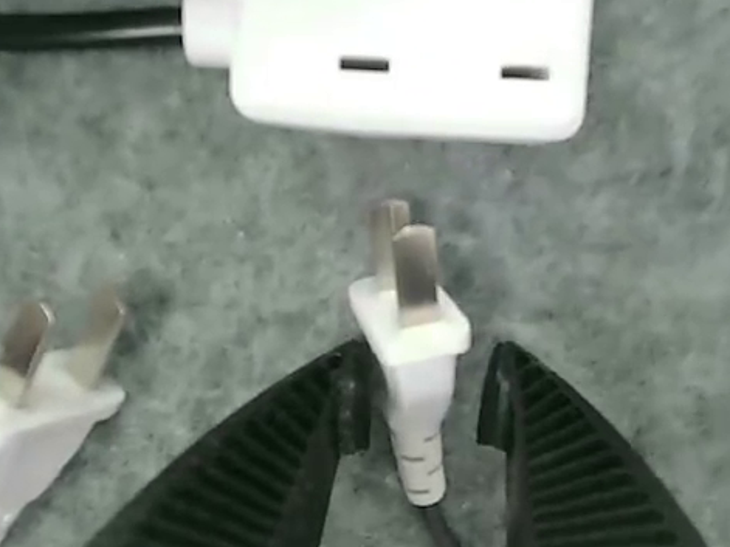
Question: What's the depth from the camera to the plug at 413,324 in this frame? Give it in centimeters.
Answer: Approx. 10.3 cm

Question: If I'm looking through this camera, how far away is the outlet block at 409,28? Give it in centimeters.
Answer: Approx. 9.3 cm

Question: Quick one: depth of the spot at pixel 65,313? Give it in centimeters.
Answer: Approx. 11.8 cm

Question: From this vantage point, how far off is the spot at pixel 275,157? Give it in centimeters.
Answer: Approx. 11.4 cm

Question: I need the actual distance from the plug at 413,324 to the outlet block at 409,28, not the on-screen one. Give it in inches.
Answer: Approx. 1.6 in

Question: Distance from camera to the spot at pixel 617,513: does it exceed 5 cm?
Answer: Yep

